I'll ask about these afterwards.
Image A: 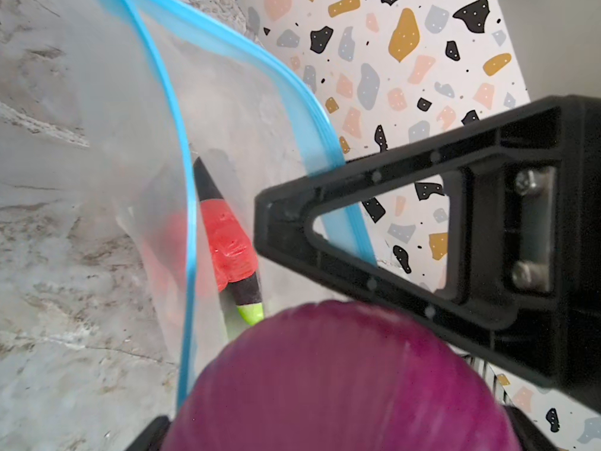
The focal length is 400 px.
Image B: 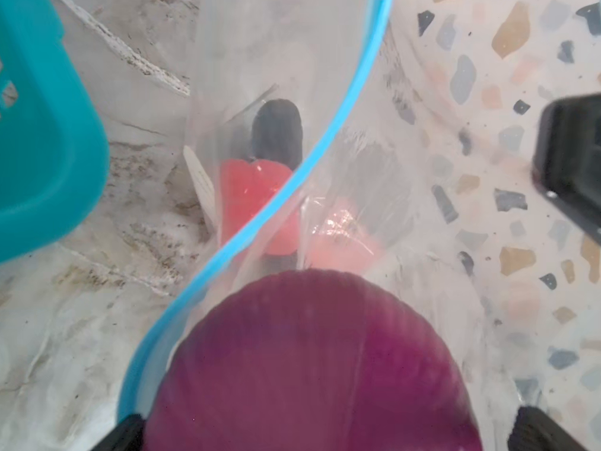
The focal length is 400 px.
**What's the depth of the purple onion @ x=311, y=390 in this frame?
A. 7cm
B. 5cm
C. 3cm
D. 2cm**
A.

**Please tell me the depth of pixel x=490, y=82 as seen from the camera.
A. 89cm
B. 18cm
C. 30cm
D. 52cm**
D.

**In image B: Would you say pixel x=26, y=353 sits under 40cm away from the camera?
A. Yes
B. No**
A.

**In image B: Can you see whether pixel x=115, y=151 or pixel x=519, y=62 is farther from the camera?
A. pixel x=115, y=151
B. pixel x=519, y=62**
B.

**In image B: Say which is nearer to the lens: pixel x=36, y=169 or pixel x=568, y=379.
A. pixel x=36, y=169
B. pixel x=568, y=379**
A.

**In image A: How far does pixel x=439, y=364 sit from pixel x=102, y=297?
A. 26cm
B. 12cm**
A.

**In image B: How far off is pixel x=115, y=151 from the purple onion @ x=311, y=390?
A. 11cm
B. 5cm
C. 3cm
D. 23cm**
D.

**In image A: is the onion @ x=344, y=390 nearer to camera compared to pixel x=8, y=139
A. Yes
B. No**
A.

